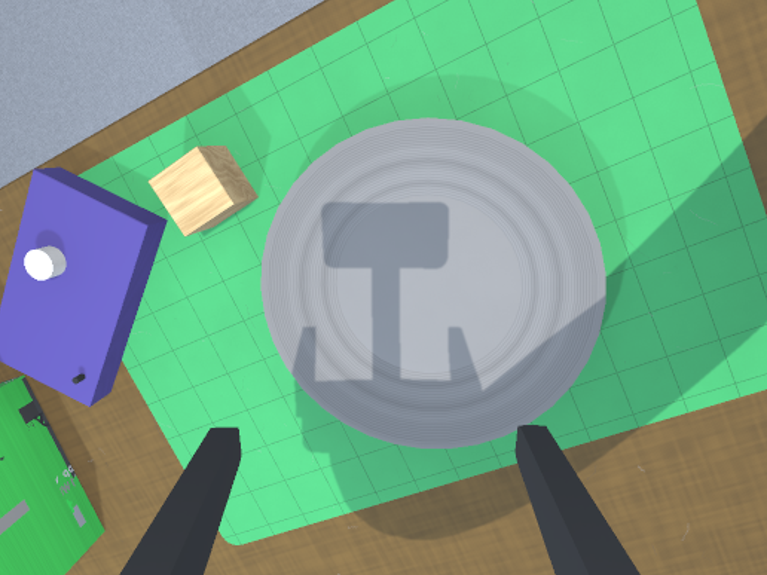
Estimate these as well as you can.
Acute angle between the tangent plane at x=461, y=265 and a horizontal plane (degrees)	0
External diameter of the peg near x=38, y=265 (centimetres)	1.9
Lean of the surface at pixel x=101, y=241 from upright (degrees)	90
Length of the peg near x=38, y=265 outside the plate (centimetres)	1.1
